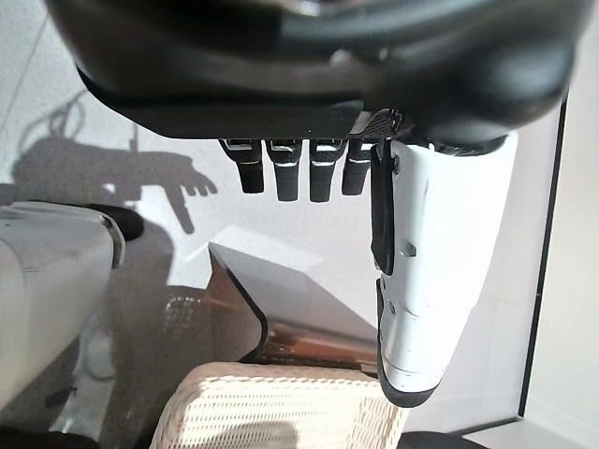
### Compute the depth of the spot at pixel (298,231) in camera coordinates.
75.4 cm

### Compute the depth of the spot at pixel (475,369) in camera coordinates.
120.6 cm

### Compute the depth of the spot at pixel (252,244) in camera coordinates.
69.4 cm

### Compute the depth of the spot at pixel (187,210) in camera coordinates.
61.9 cm

